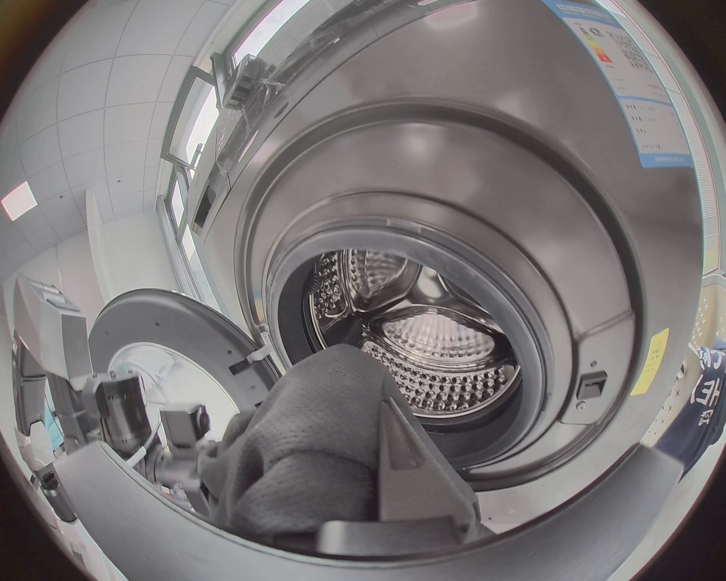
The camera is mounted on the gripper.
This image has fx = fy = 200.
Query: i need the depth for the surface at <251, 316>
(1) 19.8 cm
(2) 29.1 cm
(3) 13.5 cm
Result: (2)
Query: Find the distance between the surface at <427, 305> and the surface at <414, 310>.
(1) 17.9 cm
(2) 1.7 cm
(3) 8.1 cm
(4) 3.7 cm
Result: (4)
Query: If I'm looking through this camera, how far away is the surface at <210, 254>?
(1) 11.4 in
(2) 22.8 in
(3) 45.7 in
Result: (1)
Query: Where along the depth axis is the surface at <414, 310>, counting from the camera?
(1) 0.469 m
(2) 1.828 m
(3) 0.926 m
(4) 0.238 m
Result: (1)
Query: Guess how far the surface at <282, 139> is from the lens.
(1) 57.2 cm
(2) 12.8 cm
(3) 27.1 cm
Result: (2)
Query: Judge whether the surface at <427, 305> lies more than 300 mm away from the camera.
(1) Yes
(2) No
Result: (1)
